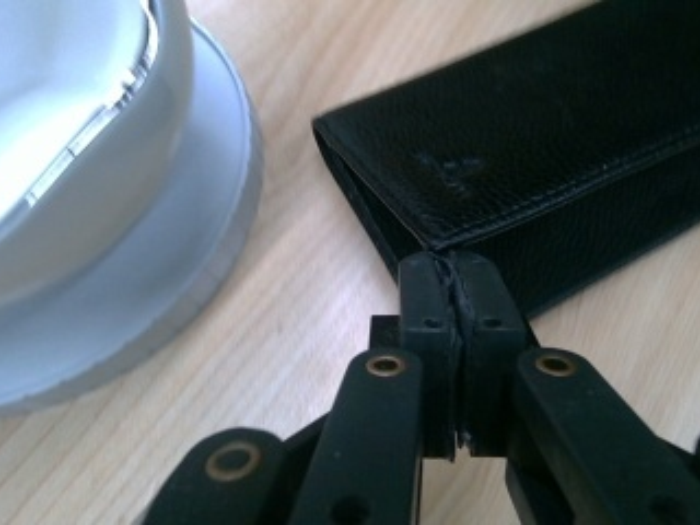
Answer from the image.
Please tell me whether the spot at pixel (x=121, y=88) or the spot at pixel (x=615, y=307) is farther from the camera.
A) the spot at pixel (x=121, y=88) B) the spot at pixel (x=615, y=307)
B)
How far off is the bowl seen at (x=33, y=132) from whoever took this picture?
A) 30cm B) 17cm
B)
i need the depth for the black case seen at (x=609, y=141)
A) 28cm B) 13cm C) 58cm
B)
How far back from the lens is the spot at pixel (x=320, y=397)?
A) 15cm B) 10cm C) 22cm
A)
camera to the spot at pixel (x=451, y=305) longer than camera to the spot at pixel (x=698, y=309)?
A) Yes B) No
B)
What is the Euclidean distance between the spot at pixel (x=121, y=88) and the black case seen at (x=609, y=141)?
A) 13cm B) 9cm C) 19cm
A)
